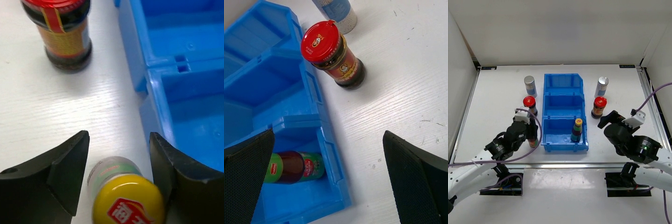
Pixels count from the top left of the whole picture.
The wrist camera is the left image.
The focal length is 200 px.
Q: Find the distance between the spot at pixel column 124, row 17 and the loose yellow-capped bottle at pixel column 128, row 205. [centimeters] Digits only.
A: 25.5
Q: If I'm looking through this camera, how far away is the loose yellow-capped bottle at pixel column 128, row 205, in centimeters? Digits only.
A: 8.1
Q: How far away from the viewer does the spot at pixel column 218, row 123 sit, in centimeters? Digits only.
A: 29.3
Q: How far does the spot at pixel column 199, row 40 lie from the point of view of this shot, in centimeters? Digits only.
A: 32.5
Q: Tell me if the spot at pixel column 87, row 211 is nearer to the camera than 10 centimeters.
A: No
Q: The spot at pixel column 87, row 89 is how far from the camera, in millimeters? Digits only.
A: 293
